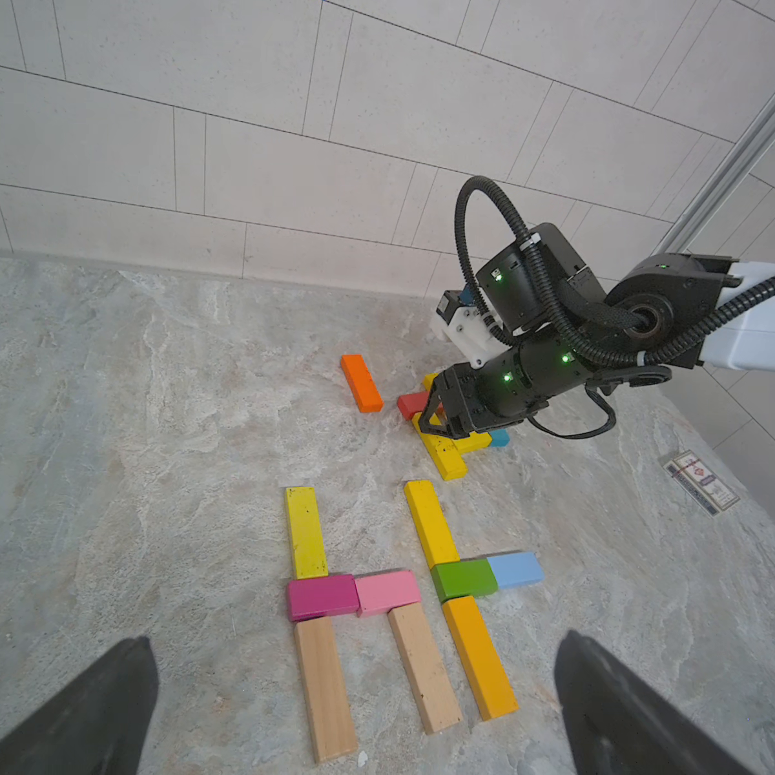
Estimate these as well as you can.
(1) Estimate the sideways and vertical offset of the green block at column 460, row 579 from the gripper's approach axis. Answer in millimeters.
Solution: 98 mm to the right and 239 mm down
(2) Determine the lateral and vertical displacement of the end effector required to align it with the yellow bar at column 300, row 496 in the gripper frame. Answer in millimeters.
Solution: 57 mm to the left and 179 mm down
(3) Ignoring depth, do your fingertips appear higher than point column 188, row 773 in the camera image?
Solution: yes
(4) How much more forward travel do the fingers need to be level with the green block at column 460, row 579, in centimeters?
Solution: 23.8 cm
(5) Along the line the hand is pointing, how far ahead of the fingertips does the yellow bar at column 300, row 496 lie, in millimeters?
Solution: 280 mm
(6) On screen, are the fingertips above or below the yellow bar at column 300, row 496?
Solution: below
